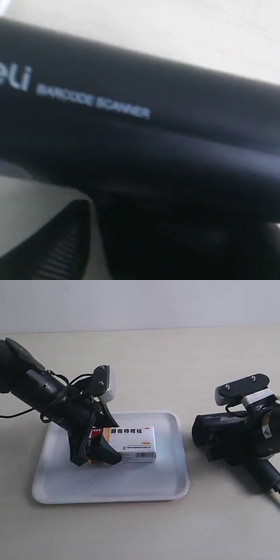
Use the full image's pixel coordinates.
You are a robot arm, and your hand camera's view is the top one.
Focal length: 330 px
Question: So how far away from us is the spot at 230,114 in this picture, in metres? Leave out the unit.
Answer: 0.082

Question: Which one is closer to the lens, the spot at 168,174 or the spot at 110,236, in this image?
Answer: spot at 168,174

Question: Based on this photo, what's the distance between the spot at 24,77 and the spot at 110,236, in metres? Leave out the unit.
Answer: 0.059

